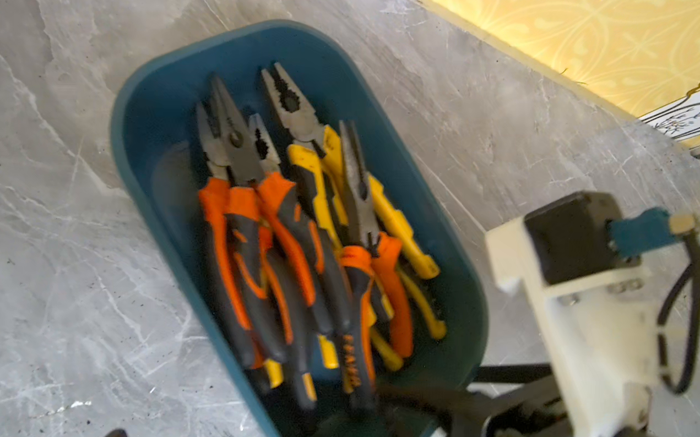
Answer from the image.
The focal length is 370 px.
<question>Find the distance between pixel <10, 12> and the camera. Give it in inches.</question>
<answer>I'd say 8.4 inches.</answer>
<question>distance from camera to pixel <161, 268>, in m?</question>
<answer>It's roughly 0.219 metres from the lens.</answer>
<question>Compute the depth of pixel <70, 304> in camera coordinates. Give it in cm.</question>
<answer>Pixel <70, 304> sits about 19.0 centimetres away.</answer>
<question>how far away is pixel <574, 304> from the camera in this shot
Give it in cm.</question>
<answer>Estimated at 15.6 centimetres.</answer>
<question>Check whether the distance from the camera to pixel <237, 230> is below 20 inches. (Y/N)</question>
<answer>Y</answer>
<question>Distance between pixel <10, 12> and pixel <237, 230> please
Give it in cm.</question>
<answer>~19.7 centimetres</answer>
